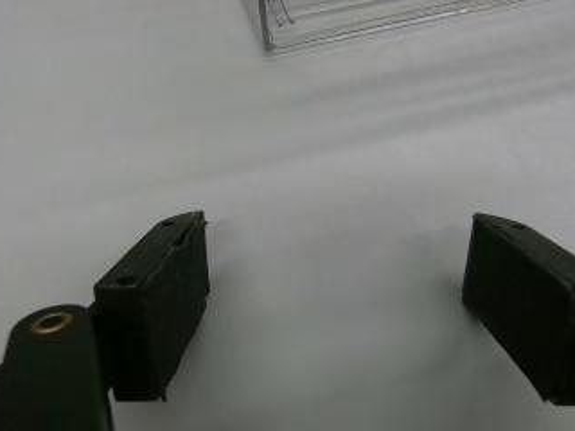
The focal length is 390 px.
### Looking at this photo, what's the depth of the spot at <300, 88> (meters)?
0.144

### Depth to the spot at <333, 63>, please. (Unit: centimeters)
14.9

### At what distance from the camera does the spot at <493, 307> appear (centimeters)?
8.1

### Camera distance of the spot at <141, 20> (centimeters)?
16.5

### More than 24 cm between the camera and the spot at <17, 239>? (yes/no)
No

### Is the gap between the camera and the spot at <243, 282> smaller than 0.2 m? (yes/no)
Yes

